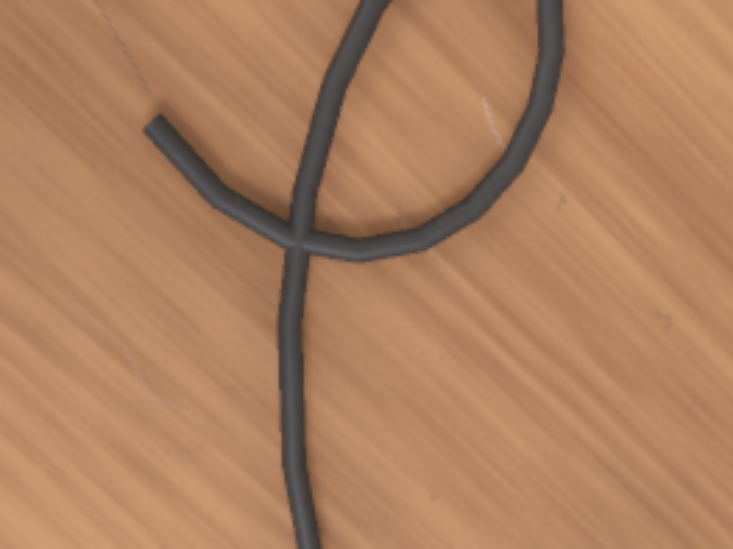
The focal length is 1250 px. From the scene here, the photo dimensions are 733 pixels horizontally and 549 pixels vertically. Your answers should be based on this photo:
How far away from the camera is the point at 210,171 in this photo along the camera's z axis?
0.212 metres

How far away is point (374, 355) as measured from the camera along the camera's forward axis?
0.220m

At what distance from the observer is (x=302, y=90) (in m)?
0.213

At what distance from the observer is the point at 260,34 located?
21.2 centimetres
